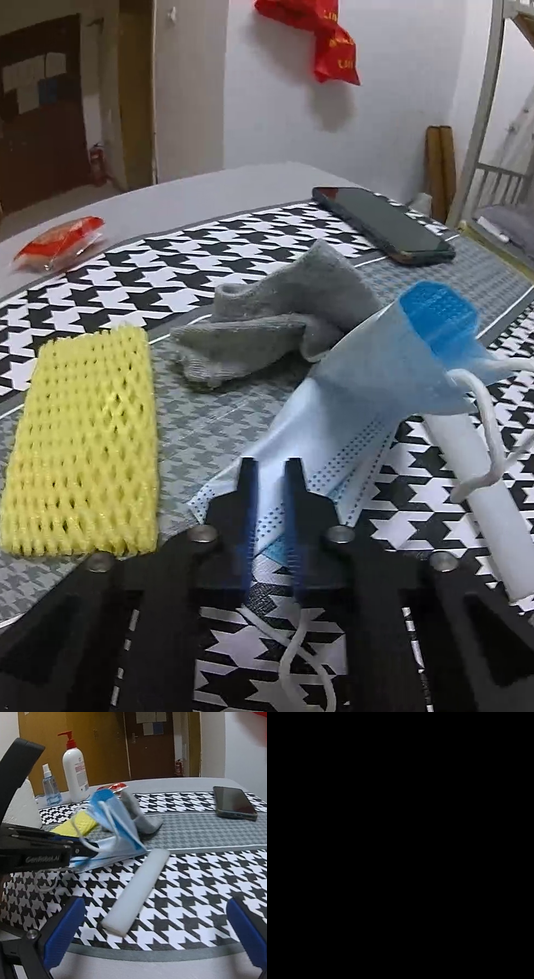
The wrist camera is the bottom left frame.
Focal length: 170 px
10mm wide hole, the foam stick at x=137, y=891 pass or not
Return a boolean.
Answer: false
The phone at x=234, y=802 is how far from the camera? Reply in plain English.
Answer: Roughly 302mm from the viewpoint.
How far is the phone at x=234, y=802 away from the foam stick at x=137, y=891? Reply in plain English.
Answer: I'd say 265mm.
